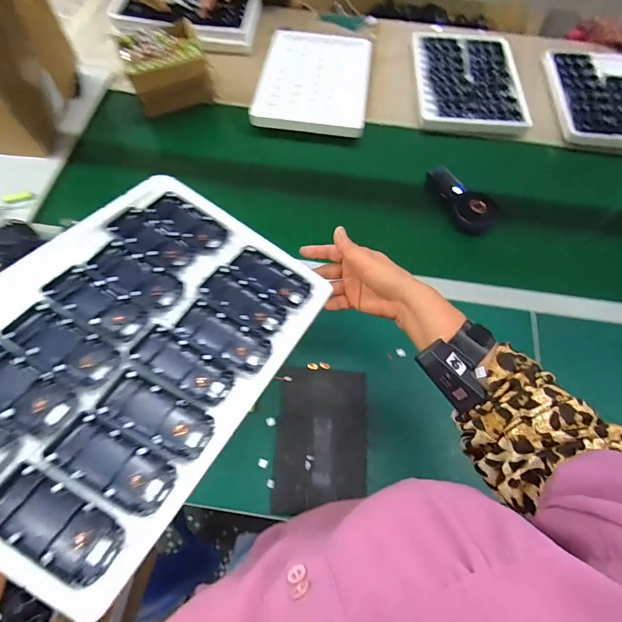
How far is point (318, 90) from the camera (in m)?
0.879
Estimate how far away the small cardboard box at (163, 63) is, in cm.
83.1
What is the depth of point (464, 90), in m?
0.897
